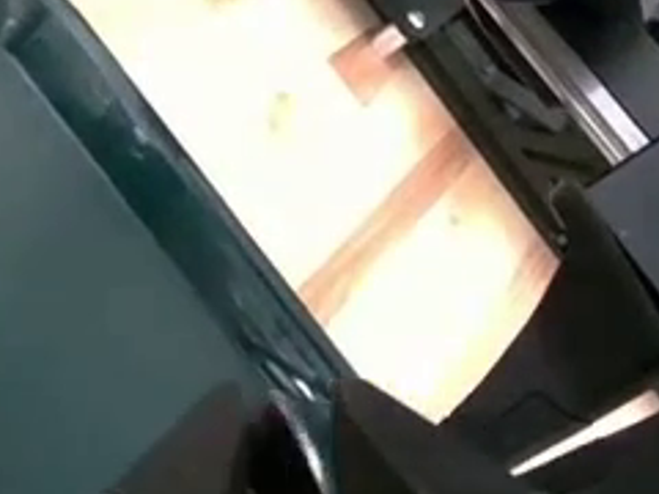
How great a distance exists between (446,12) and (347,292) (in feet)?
0.558

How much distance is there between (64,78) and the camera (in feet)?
1.012

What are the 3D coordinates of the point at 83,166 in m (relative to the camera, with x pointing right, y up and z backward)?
(-0.088, 0.029, -0.308)

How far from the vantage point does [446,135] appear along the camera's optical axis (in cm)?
47.3

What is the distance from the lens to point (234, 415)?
9.3 centimetres

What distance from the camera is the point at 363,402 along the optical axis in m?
0.099

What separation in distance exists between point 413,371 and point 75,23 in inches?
7.80

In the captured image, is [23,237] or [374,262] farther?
[374,262]

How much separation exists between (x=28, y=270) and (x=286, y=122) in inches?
6.01

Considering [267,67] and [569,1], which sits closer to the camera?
[569,1]

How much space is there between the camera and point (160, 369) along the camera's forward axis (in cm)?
29.8

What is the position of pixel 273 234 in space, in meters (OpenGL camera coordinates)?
(-0.024, 0.005, -0.362)

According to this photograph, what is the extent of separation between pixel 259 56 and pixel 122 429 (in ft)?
0.623

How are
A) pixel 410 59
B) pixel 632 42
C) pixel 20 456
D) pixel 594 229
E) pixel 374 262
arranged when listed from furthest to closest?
pixel 410 59 > pixel 374 262 > pixel 20 456 > pixel 632 42 > pixel 594 229

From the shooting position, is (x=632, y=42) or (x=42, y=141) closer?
(x=632, y=42)

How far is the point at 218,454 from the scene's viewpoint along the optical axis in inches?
3.23

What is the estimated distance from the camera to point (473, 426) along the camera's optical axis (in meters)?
0.159

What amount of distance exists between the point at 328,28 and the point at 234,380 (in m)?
0.200

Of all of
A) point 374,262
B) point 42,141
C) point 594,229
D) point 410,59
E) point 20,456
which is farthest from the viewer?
point 410,59

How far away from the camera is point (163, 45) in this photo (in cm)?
36.1

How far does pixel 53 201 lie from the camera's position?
0.295m

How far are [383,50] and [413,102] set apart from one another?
0.031 metres

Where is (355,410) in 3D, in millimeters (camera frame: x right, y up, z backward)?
(2, -18, -97)
